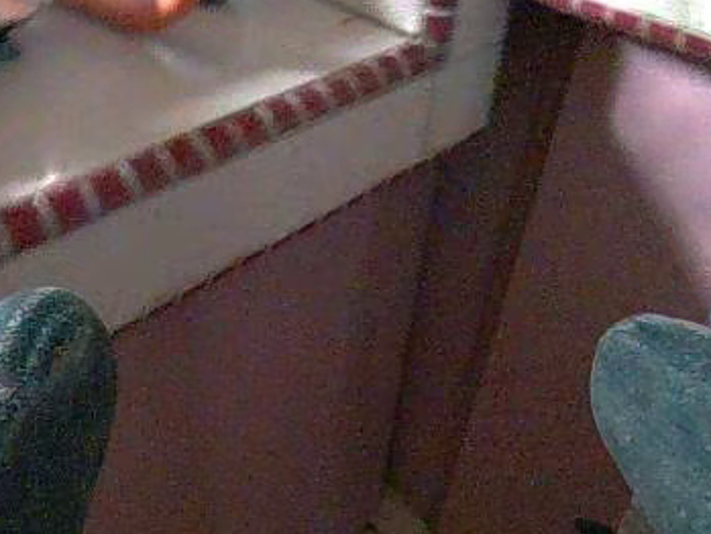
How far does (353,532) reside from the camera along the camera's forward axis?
0.88m

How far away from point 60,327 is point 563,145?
18.81 inches

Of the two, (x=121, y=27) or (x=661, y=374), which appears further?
(x=121, y=27)

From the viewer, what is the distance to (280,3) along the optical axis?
1.562 ft

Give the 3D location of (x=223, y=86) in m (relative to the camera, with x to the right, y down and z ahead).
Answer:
(-0.062, -0.084, 0.390)

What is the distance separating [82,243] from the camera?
320 mm

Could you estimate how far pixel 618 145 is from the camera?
50.0 cm

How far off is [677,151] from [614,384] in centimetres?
41.2

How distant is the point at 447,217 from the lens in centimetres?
62.7

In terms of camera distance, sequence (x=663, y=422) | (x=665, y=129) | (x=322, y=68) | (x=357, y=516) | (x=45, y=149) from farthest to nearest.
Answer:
(x=357, y=516) > (x=665, y=129) > (x=322, y=68) > (x=45, y=149) > (x=663, y=422)

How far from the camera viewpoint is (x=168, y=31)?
43.5 centimetres

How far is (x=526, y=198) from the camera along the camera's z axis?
566 mm

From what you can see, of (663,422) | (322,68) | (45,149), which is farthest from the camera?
(322,68)

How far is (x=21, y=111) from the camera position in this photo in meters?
0.35

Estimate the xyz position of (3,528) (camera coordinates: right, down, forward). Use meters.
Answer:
(-0.029, 0.021, 0.065)

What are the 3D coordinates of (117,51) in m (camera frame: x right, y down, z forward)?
(-0.118, -0.106, 0.410)

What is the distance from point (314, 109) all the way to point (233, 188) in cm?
5.7

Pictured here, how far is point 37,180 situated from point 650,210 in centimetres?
35.2

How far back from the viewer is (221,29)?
1.453 ft

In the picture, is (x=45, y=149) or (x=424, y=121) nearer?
(x=45, y=149)

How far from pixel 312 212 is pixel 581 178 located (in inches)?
7.60
